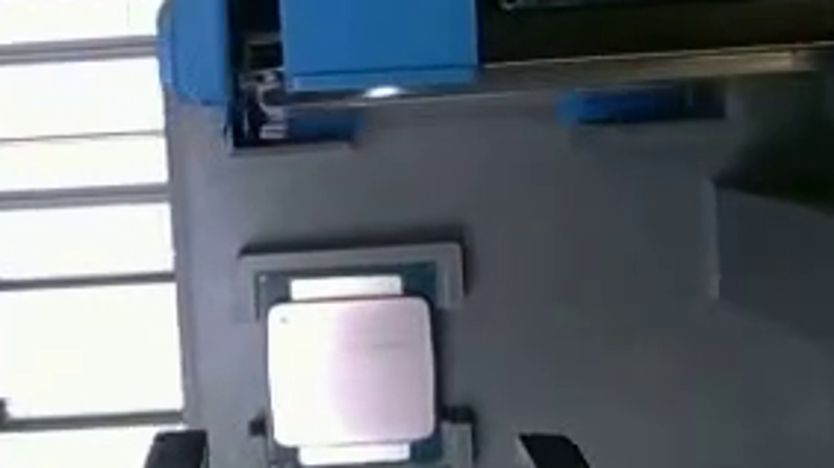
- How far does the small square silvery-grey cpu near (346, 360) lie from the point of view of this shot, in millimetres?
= 296
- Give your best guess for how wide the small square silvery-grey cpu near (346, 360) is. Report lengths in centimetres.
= 4.1
